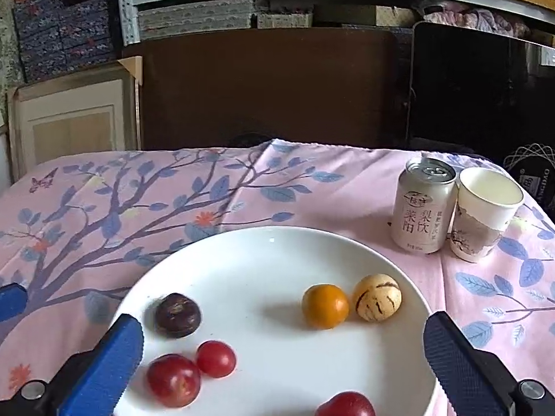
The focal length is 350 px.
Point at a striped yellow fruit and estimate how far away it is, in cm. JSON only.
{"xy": [377, 297], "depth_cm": 27.2}
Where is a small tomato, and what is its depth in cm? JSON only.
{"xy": [215, 359], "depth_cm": 23.9}
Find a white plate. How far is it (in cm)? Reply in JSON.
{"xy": [260, 263], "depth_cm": 34.4}
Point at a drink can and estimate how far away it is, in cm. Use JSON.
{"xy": [424, 207], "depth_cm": 33.0}
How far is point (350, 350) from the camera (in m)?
0.268
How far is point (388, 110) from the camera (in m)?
1.039
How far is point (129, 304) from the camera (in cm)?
27.7
